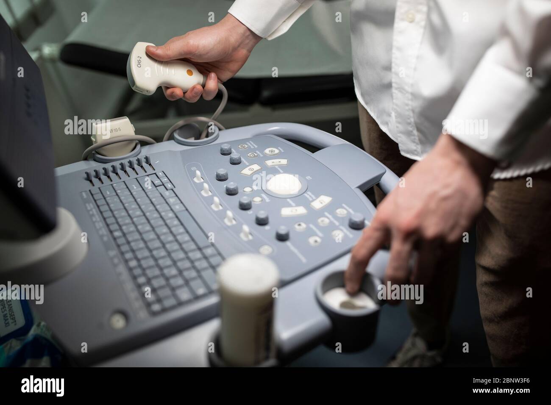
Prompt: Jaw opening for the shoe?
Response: About 9.0 cm

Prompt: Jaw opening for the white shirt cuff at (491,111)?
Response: About 10.9 cm

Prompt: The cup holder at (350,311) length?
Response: About 10.1 cm

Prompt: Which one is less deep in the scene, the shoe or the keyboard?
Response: The keyboard

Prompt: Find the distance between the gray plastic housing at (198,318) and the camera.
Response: About 68.1 cm

